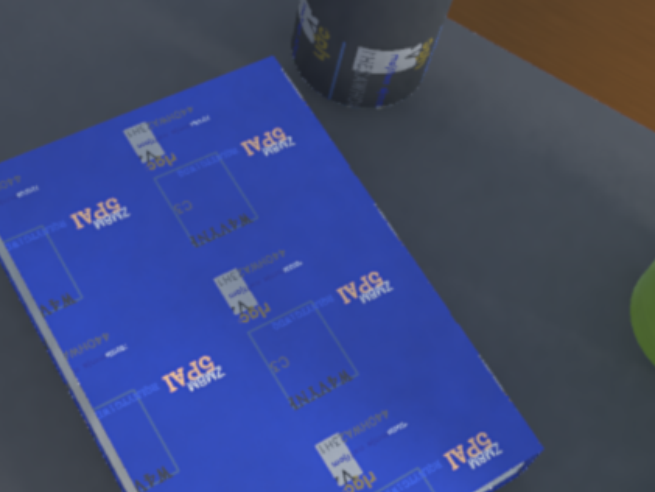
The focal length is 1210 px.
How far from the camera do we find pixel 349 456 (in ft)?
1.661

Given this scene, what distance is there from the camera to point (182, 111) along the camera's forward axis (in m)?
0.574

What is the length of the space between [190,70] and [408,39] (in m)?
0.120

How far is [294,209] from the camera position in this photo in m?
0.558

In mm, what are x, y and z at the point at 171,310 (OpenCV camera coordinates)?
(-67, 27, 525)

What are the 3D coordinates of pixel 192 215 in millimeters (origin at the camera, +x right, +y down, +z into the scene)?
(-61, -14, 548)

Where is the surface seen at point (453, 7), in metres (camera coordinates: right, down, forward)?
(0.116, -0.221, 1.108)

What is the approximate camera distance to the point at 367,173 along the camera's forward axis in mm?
615

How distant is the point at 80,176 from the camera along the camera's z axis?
21.62 inches

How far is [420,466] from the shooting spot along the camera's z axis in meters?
0.509

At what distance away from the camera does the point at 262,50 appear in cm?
64.1

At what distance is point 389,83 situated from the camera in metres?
0.611

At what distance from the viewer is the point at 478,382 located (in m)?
0.531
